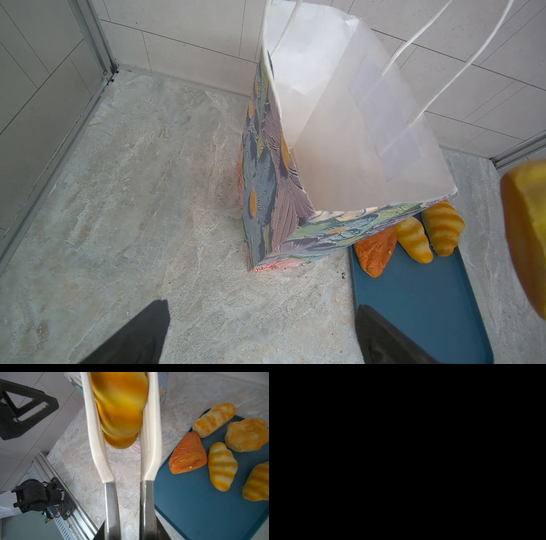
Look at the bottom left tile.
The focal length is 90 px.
Kindly provide the distance between the striped roll at 121,408 and the teal tray at 204,510. I need it in inches. Reply in plain English.
13.8 in
Do you know how wide the pale roll at 214,420 is (inches)? Reply in plain English.
2.3 in
So which is further, the striped roll at 121,408 or the teal tray at 204,510? Reply in plain English.
The more distant is the teal tray.
